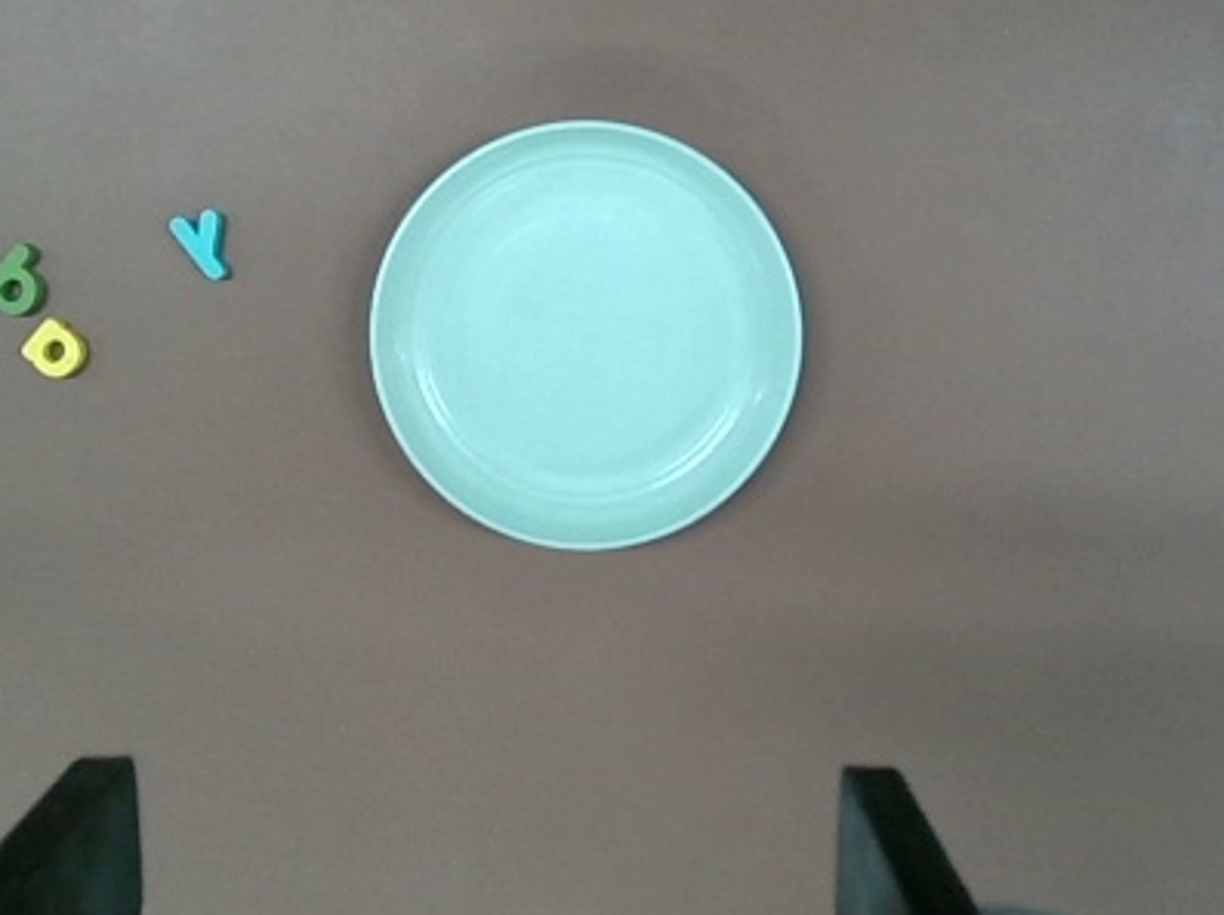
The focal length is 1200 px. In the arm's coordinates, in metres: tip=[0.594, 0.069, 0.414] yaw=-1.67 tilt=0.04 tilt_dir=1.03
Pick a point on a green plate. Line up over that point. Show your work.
Green plate: pixel (587, 321)
Spot straight below the gripper: (582, 400)
Gap right in the image ~ 0.003 m
Gap up in the image ~ 0.039 m
Image right, in the arm's axes = (cos(yaw), sin(yaw)) = (cos(-1.67), sin(-1.67)) = (-0.099, -0.995)
Image up, in the arm's axes = (-sin(yaw), cos(yaw)) = (0.995, -0.099)
Move = gap right * image right + gap up * image up = 0.003 * (-0.099, -0.995) + 0.039 * (0.995, -0.099) = (0.039, -0.007) m
New position = tip + move = (0.594, 0.069) + (0.039, -0.007) = (0.633, 0.062) m
Distance to move = sqrt(0.039**2 + (-0.007)**2) = 0.040 m
Lined up before the move (within 0.02 m)? 0.040 >= 0.02, so no
